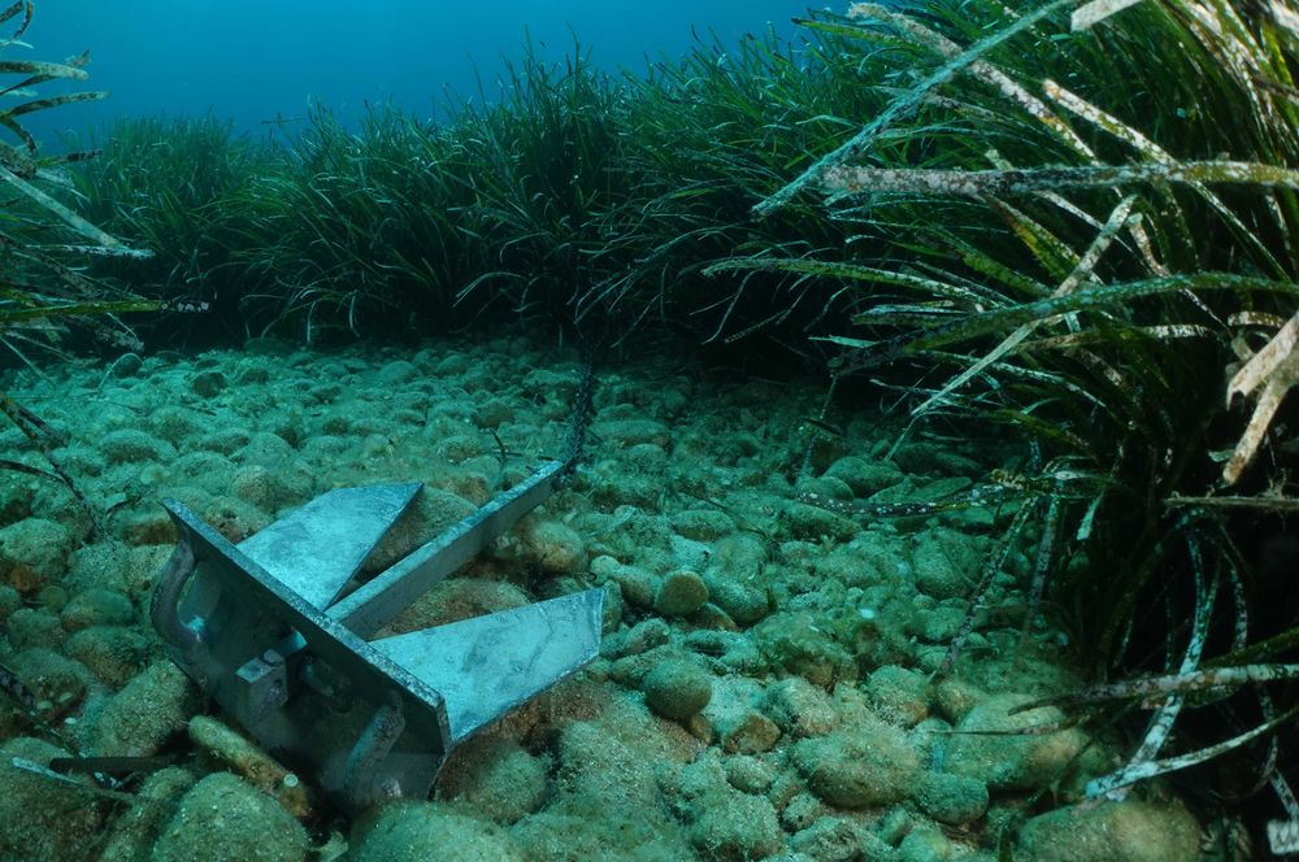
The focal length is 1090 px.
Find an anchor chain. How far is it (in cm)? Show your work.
Location: (578, 423)
Edge pixels: (563, 486), (592, 360)
Apparent size = sqrt((592 - 563)^2 + (486 - 360)^2) = 129 px
True size ≈ 24.3 cm
Depth = focal length * true size / apparent size = 1090 * 24.3 / 129 = 205.3 cm
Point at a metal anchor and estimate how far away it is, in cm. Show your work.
Location: (326, 652)
Edge pixels: (155, 621), (595, 652)
Apparent size = sqrt((595 - 155)^2 + (652 - 621)^2) = 441 px
True size ≈ 48.4 cm
Depth = focal length * true size / apparent size = 1090 * 48.4 / 441 = 119.6 cm
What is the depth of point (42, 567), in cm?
138.0
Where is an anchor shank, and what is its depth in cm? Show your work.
Location: (442, 554)
Edge pixels: (343, 625), (561, 469)
Apparent size = sqrt((561 - 343)^2 + (625 - 469)^2) = 268 px
True size ≈ 34.2 cm
Depth = focal length * true size / apparent size = 1090 * 34.2 / 268 = 139.1 cm
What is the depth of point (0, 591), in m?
1.318
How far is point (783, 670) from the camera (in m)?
1.360
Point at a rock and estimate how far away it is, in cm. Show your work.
Location: (1012, 748)
Edge pixels: (946, 744), (1082, 747)
Apparent size = sqrt((1082 - 946)^2 + (747 - 744)^2) = 136 px
True size ≈ 14.7 cm
Depth = focal length * true size / apparent size = 1090 * 14.7 / 136 = 117.8 cm
